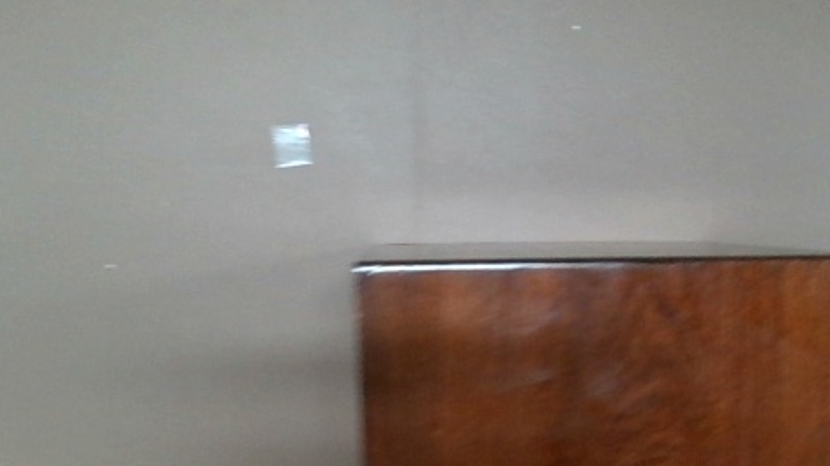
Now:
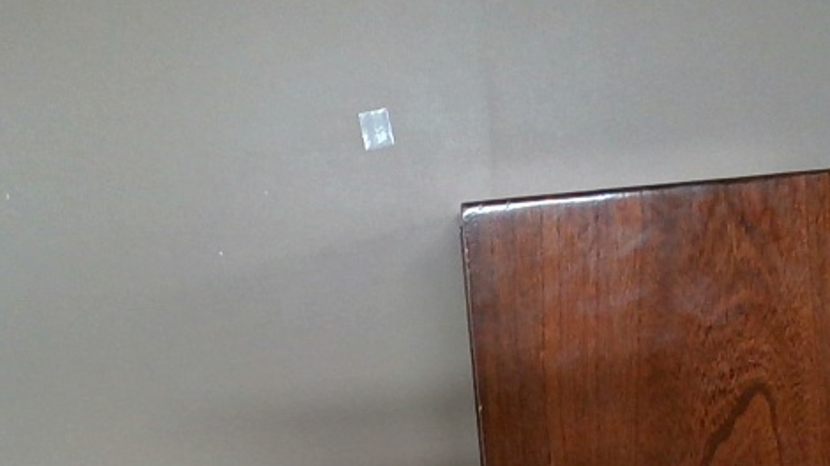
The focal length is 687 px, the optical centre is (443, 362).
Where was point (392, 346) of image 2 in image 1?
[296, 381]
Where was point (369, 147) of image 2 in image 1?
[282, 164]
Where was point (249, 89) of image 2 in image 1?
[151, 88]
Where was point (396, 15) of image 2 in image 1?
[320, 22]
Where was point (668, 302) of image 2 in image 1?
[576, 386]
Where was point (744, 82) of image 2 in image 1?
[686, 131]
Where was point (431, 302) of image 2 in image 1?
[341, 337]
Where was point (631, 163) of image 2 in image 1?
[563, 206]
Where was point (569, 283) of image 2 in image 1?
[470, 358]
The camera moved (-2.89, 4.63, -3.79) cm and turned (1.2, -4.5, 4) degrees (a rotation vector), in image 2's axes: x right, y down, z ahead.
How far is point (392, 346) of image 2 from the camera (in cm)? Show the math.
Same point in image 1: (296, 381)
Lens distortion: small
Without the rotation = (296, 381) rotated by (-1.2, 4.5, -4) degrees = (354, 403)
Disparity in y = 403 - 346 = 57 px
Pixels from centre = 403 - 362 = 41 px
Depth = (focal length · move down - pixels from centre · move ahead) / disparity = (687 · 4.63 - 41 · (-3.79)) / 57 = (3180.81 - (-155.39)) / 57 = 3336.2 / 57 = 58.5 cm
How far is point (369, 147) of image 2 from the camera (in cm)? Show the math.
Same point in image 1: (282, 164)
Lens distortion: small
Without the rotation = (282, 164) rotated by (-1.2, 4.5, -4) degrees = (326, 192)
Disparity in y = 192 - 147 = 45 px
Pixels from centre = 192 - 362 = -170 px
Depth = (focal length · move down - pixels from centre · move ahead) / disparity = (687 · 4.63 - (-170) · (-3.79)) / 45 = (3180.81 - 644.3) / 45 = 2536.51 / 45 = 56.4 cm
